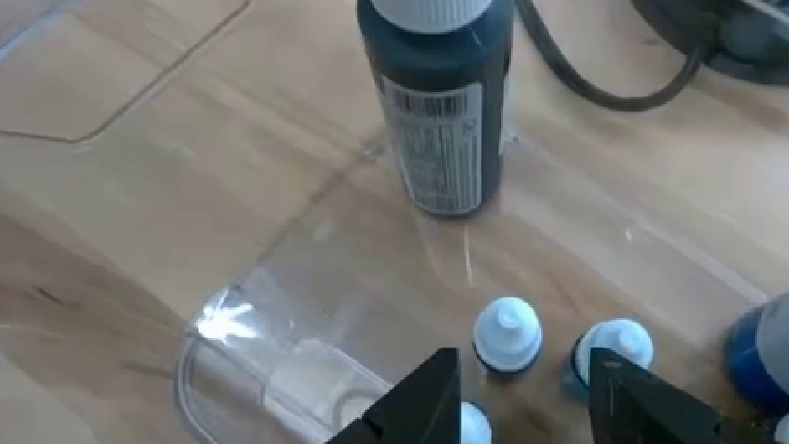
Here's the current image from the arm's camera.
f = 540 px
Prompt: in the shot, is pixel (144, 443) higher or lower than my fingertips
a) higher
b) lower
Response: b) lower

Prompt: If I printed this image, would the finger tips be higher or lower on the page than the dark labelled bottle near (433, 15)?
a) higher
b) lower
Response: b) lower

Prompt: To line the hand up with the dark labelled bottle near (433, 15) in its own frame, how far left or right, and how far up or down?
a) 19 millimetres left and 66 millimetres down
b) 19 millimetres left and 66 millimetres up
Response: b) 19 millimetres left and 66 millimetres up

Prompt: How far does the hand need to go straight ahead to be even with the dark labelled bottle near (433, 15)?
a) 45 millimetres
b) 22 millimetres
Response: b) 22 millimetres

